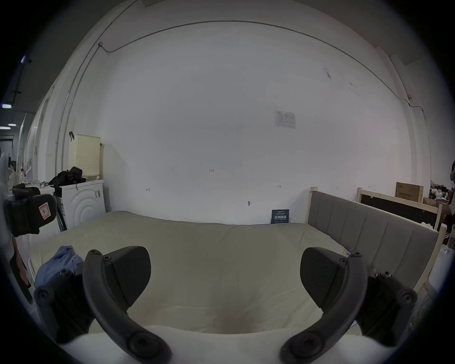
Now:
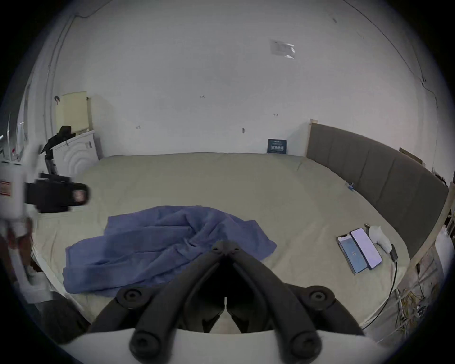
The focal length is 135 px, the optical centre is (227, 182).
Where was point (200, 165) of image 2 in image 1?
[209, 240]
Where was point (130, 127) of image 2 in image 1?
[140, 187]
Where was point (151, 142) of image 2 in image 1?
[160, 206]
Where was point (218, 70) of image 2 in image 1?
[226, 144]
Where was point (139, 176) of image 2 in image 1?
[151, 246]
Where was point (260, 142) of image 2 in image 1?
[264, 213]
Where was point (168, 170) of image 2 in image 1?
[179, 244]
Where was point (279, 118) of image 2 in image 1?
[282, 189]
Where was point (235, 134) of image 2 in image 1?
[241, 206]
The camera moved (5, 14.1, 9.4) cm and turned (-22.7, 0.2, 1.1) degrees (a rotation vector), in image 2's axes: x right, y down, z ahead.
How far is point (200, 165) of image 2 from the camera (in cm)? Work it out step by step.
Same point in image 1: (209, 240)
Lens distortion: too large to triangulate
Depth by eye ~ 81.3 cm
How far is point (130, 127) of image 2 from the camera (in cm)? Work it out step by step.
Same point in image 1: (140, 187)
Lens distortion: too large to triangulate
Depth by eye ~ 100.8 cm
